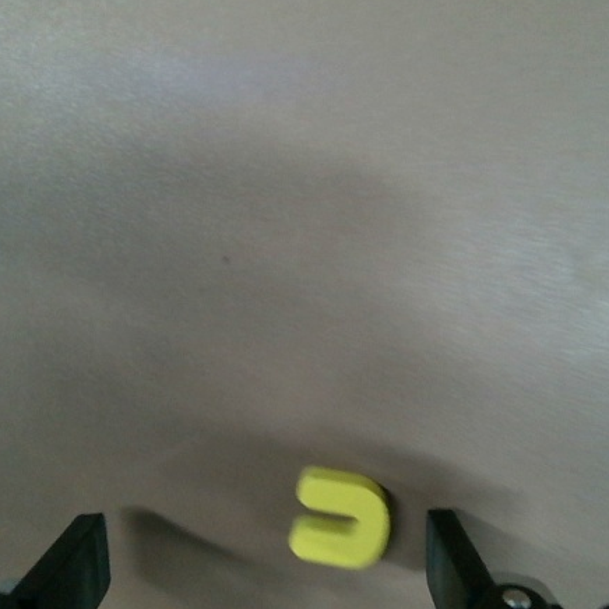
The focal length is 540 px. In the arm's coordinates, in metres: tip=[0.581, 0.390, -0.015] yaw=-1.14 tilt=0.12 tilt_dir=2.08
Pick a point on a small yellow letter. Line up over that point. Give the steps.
Small yellow letter: at (345, 516)
Going straight down, the gripper lands at: (267, 518)
Offset right in the image ≈ 0.024 m
Offset up in the image ≈ 0.009 m
Image right, in the arm's axes = (cos(yaw), sin(yaw)) = (cos(-1.14), sin(-1.14)) = (0.418, -0.909)
Image up, in the arm's axes = (-sin(yaw), cos(yaw)) = (0.909, 0.418)
Move = offset right × image right + offset up × image up = 0.024 × (0.418, -0.909) + 0.009 × (0.909, 0.418) = (0.018, -0.018) m
Goal = tip + move = (0.581, 0.390) + (0.018, -0.018) = (0.599, 0.372) m
Length of the move = √(0.018² + (-0.018)²) = 0.025 m
Already lined up (within 0.02 m)? 0.025 ≥ 0.02, so no
